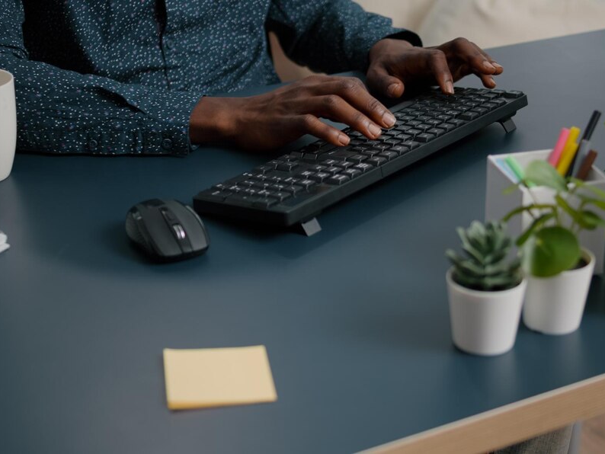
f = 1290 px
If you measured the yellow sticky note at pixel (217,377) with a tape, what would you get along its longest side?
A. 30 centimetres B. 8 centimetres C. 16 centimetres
B
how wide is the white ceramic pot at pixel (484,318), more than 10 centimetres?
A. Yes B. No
B
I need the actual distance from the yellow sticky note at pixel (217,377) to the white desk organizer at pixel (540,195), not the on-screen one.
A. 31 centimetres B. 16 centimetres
A
